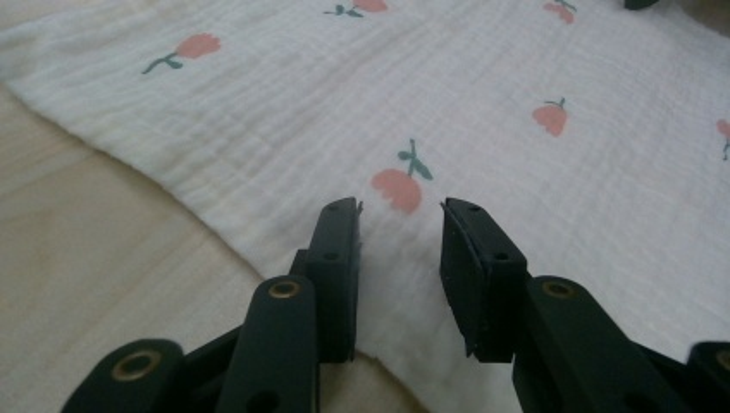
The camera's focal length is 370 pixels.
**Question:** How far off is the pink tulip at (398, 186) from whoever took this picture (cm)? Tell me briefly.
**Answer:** 12.9 centimeters, roughly.

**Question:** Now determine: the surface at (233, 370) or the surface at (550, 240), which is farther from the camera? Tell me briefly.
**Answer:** The surface at (550, 240) lies farther out.

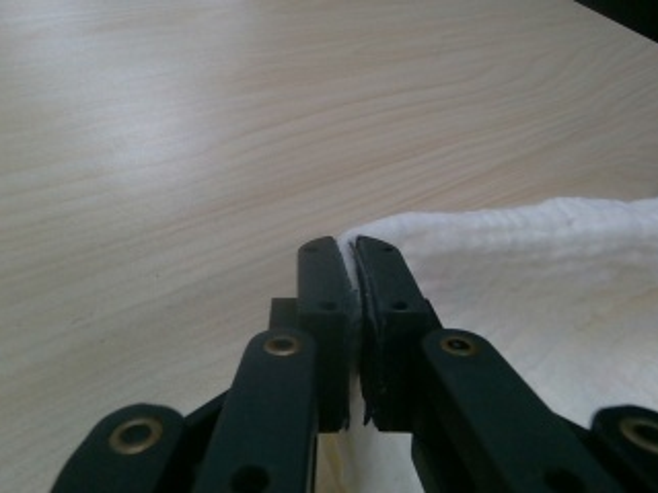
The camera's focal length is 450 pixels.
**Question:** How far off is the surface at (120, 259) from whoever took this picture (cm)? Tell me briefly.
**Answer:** 15.7 centimeters, roughly.

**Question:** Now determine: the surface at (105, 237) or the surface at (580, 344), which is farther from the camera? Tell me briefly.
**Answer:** The surface at (580, 344) lies farther out.

